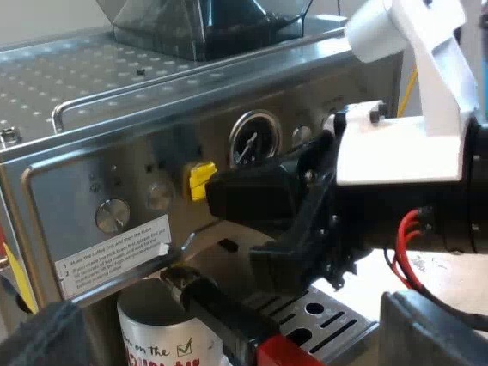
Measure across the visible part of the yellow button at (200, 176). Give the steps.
True size ≈ 2.4 cm
Endpoints: (190, 199), (207, 162)
Size in pixels = √((207 - 190)² + (199 - 162)²) = 41 px
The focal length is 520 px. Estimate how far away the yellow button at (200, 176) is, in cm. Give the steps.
Distance from the camera = focal length · true size / size in pixels = 520 · 2.4 / 41 = 30.4 cm
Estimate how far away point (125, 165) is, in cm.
27.0
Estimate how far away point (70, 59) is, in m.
0.382
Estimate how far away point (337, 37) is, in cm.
37.0
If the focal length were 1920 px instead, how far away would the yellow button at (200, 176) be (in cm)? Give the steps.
Distance from the camera = focal length · true size / size in pixels = 1920 · 2.4 / 41 = 112.4 cm
